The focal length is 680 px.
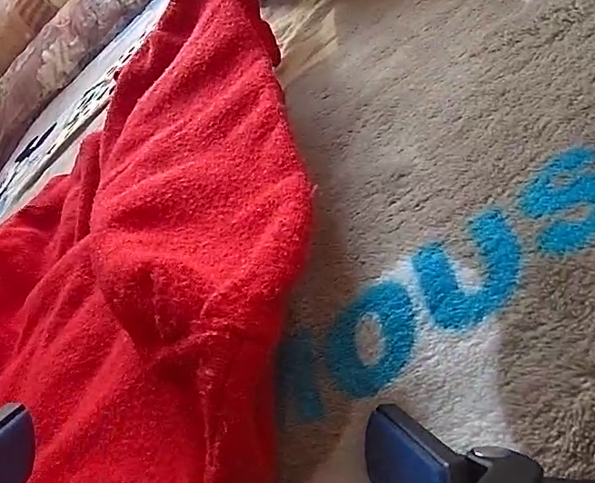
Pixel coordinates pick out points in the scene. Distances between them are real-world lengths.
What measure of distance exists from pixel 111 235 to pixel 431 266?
0.338 ft

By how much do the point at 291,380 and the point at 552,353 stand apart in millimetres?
76

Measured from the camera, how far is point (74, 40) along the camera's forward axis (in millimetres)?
1342

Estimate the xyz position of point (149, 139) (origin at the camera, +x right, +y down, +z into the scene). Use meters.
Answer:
(-0.060, -0.042, 0.270)

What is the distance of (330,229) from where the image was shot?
0.21m

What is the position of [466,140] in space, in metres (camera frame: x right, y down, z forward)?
(0.048, -0.029, 0.188)

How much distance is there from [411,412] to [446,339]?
0.02 meters

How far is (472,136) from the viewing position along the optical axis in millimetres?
186

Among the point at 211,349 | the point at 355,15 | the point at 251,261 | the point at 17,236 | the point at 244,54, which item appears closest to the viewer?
the point at 211,349

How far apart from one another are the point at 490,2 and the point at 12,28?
1.45 metres

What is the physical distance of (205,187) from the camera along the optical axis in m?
0.21

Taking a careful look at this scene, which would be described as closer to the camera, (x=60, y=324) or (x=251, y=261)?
(x=251, y=261)

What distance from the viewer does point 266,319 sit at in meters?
0.15

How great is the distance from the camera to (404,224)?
18.5cm

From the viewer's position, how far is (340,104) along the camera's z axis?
0.27 meters

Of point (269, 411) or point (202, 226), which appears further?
point (202, 226)

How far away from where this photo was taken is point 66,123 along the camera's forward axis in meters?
0.99

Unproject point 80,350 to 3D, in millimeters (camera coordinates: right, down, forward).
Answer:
(-91, 46, 272)

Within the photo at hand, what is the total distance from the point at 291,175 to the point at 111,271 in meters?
0.06

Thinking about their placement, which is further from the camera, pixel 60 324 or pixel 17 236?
pixel 17 236

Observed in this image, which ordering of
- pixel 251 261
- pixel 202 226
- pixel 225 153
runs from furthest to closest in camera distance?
pixel 225 153
pixel 202 226
pixel 251 261

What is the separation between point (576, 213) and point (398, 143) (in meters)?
0.09

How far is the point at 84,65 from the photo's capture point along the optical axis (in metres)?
1.37
